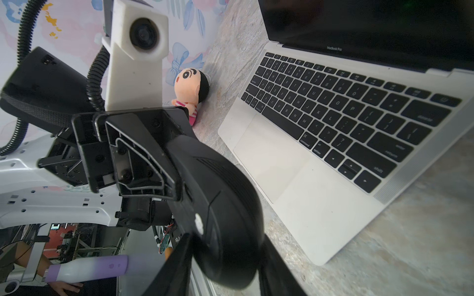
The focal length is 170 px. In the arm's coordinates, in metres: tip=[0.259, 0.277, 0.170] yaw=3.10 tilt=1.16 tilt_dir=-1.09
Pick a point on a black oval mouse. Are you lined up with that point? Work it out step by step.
Black oval mouse: pixel (225, 205)
Going straight down, the gripper lands at: (227, 242)
Gap right in the picture ≈ 0.021 m
Gap up in the picture ≈ 0.015 m
Picture right, in the arm's axes = (cos(yaw), sin(yaw)) = (cos(3.10), sin(3.10)) = (-0.999, 0.042)
Picture up, in the arm's axes = (-sin(yaw), cos(yaw)) = (-0.042, -0.999)
Move = gap right × picture right + gap up × picture up = 0.021 × (-0.999, 0.042) + 0.015 × (-0.042, -0.999) = (-0.022, -0.014) m
Target = tip + move = (0.259, 0.277) + (-0.022, -0.014) = (0.237, 0.263) m
Distance to move = √((-0.022)² + (-0.014)²) = 0.026 m
Lined up (within 0.02 m)? 0.026 ≥ 0.02, so no
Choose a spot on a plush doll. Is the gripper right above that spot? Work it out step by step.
Plush doll: pixel (190, 88)
Going straight down, the gripper lands at: (227, 242)
Gap right in the picture ≈ -0.258 m
Gap up in the picture ≈ 0.356 m
Picture right, in the arm's axes = (cos(yaw), sin(yaw)) = (cos(3.10), sin(3.10)) = (-0.999, 0.042)
Picture up, in the arm's axes = (-sin(yaw), cos(yaw)) = (-0.042, -0.999)
Move = gap right × picture right + gap up × picture up = -0.258 × (-0.999, 0.042) + 0.356 × (-0.042, -0.999) = (0.243, -0.366) m
Target = tip + move = (0.259, 0.277) + (0.243, -0.366) = (0.502, -0.089) m
Distance to move = √(0.243² + (-0.366)²) = 0.439 m
Lined up (within 0.02 m)? 0.439 ≥ 0.02, so no
